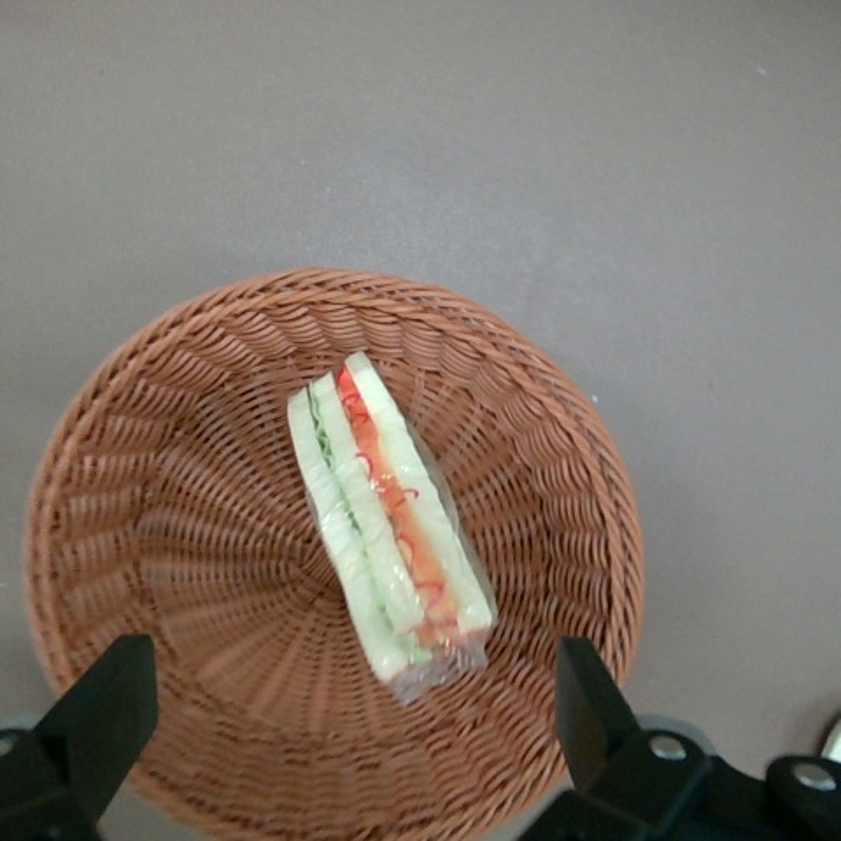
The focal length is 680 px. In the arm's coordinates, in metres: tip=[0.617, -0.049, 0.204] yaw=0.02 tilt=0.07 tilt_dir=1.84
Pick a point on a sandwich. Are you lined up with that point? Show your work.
Sandwich: pixel (391, 515)
Going straight down, the gripper lands at: (382, 542)
Error right in the picture: about 0.003 m
Error up in the picture: about 0.008 m
Picture right, in the arm's axes = (cos(yaw), sin(yaw)) = (cos(0.02), sin(0.02)) = (1.000, 0.020)
Picture up, in the arm's axes = (-sin(yaw), cos(yaw)) = (-0.020, 1.000)
Move = error right * picture right + error up * picture up = 0.003 * (1.000, 0.020) + 0.008 * (-0.020, 1.000) = (0.003, 0.008) m
Target = tip + move = (0.617, -0.049) + (0.003, 0.008) = (0.620, -0.041) m
Length of the move = sqrt(0.003^2 + 0.008^2) = 0.009 m
Lined up (within 0.02 m)? 0.009 < 0.02, so yes
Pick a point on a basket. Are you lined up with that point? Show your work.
Basket: pixel (163, 528)
Going straight down, the gripper lands at: (382, 542)
Error right in the picture: about -0.121 m
Error up in the picture: about -0.019 m (as if seen from straight overhead; perspective puts the point's pixel above the landing spot)
Picture right, in the arm's axes = (cos(yaw), sin(yaw)) = (cos(0.02), sin(0.02)) = (1.000, 0.020)
Picture up, in the arm's axes = (-sin(yaw), cos(yaw)) = (-0.020, 1.000)
Move = error right * picture right + error up * picture up = -0.121 * (1.000, 0.020) + (-0.019) * (-0.020, 1.000) = (-0.121, -0.021) m
Target = tip + move = (0.617, -0.049) + (-0.121, -0.021) = (0.496, -0.070) m
Length of the move = sqrt((-0.121)^2 + (-0.021)^2) = 0.123 m
Lined up (within 0.02 m)? 0.123 >= 0.02, so no
